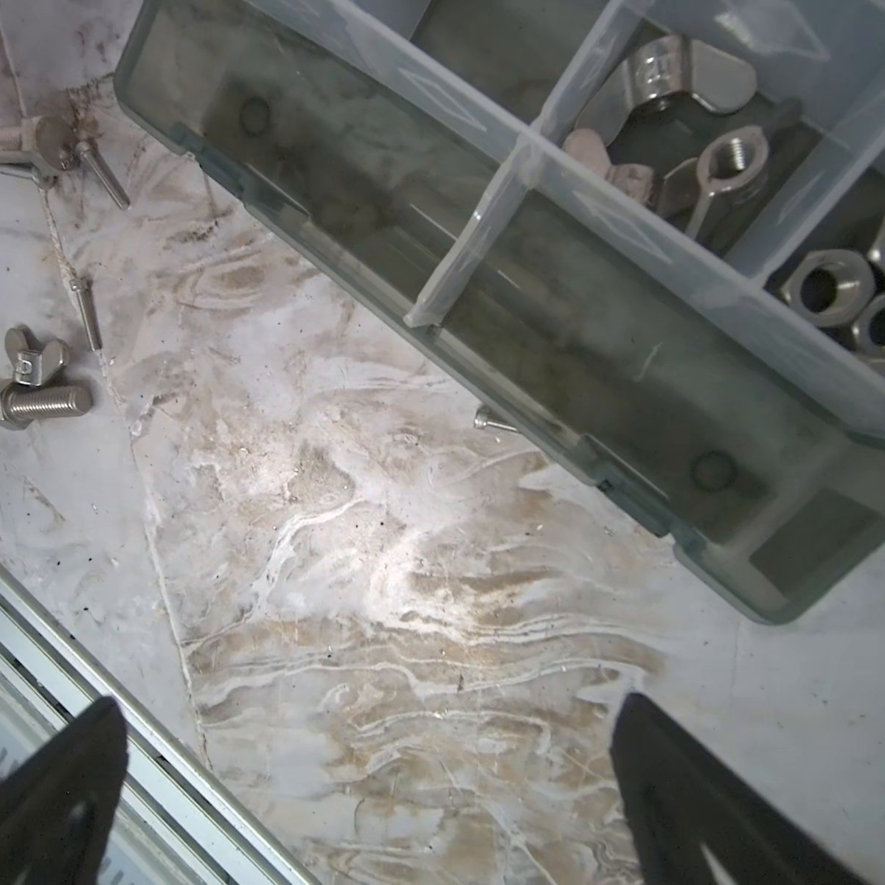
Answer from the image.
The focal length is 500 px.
With the least rotation, the arm should get the thin screw located at [88, 310] off the edge of the image. Should the camera yaw left or right?
[A] right
[B] left
=> [A] right
Relative to the winged nut located at [29, 365], does the gripper go away from or toward it when sliding slightly right in the camera's view?
[A] away from
[B] toward
=> [A] away from
